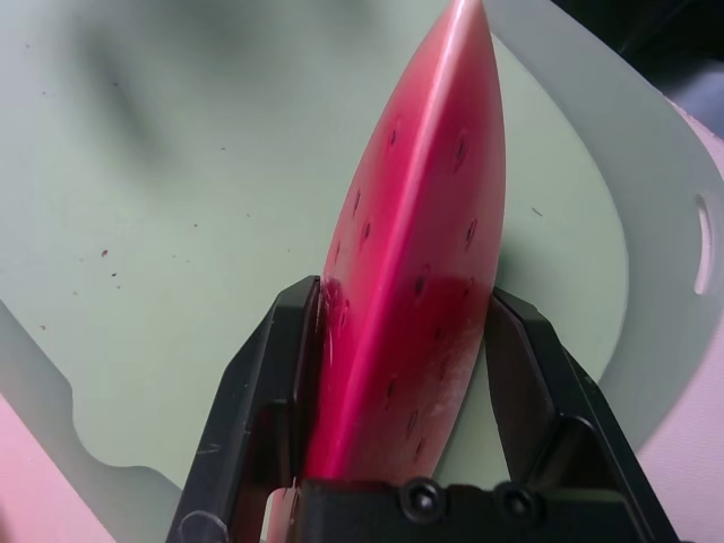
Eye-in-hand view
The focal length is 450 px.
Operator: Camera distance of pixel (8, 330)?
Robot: The distance from the camera to pixel (8, 330) is 161 millimeters.
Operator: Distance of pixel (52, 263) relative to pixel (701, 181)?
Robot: Pixel (52, 263) lies at a distance from pixel (701, 181) of about 216 millimeters.
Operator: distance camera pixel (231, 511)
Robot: The distance between the lens and pixel (231, 511) is 63 millimeters.
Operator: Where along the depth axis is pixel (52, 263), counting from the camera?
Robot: The z-distance from the camera to pixel (52, 263) is 162 millimeters.
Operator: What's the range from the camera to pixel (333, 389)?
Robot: The distance between the lens and pixel (333, 389) is 83 millimeters.
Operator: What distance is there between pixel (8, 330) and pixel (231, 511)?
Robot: From pixel (8, 330) to pixel (231, 511) it is 148 millimeters.
